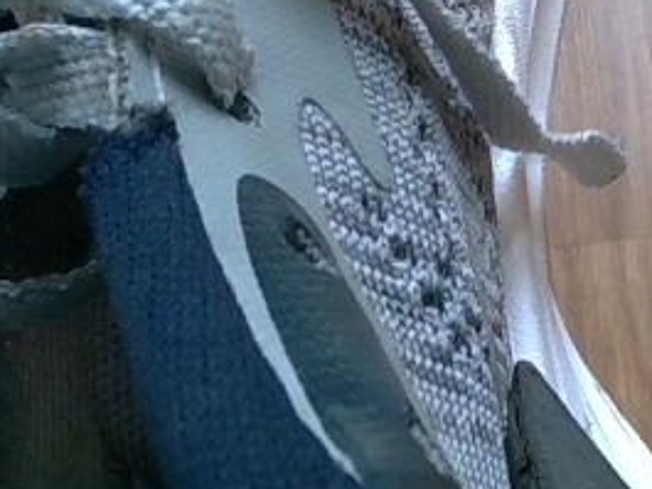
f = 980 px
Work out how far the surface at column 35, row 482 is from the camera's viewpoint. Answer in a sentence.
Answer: The surface at column 35, row 482 sits 101 mm from the camera.
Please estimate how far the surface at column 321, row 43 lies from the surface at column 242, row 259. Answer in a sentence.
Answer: Measured in 3D, the distance from the surface at column 321, row 43 to the surface at column 242, row 259 is 25 mm.
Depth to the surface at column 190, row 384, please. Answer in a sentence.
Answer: The surface at column 190, row 384 is at a depth of 64 mm.
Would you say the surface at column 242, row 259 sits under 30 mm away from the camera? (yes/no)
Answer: no
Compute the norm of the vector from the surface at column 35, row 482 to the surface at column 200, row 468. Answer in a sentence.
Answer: The distance from the surface at column 35, row 482 to the surface at column 200, row 468 is 44 mm.
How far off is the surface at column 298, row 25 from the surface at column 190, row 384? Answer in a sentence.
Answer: As the crow flies, the surface at column 190, row 384 to the surface at column 298, row 25 is 33 mm.
